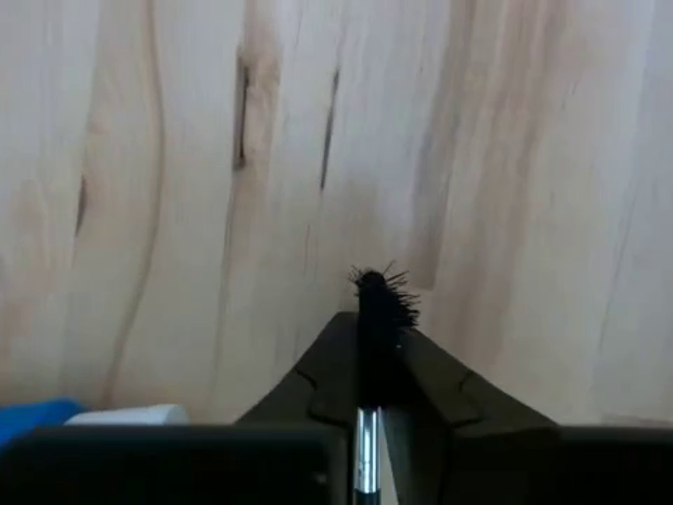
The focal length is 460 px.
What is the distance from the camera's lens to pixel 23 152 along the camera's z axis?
0.347ft

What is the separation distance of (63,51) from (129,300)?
0.061m

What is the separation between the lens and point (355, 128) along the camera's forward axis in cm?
10.9

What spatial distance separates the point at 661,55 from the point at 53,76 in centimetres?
14.6

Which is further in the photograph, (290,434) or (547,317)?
(547,317)

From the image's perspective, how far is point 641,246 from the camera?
11.4 centimetres

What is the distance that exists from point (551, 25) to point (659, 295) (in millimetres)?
72

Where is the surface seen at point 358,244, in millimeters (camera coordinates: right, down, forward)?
(5, -2, 111)

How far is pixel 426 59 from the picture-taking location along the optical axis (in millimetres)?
110

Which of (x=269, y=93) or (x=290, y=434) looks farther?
(x=269, y=93)

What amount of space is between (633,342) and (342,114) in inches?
3.61

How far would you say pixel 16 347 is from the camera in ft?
0.352

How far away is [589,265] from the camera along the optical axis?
0.373 ft

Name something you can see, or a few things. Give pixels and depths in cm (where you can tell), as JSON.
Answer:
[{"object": "metal collar", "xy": [365, 429]}, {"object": "thin paintbrush", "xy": [370, 303], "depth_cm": 10.4}]

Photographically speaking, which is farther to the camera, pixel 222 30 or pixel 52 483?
pixel 222 30

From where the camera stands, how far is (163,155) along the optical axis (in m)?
0.107

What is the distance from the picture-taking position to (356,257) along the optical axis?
0.363 feet

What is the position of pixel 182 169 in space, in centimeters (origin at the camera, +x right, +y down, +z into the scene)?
(-3.7, -2.0, 10.8)
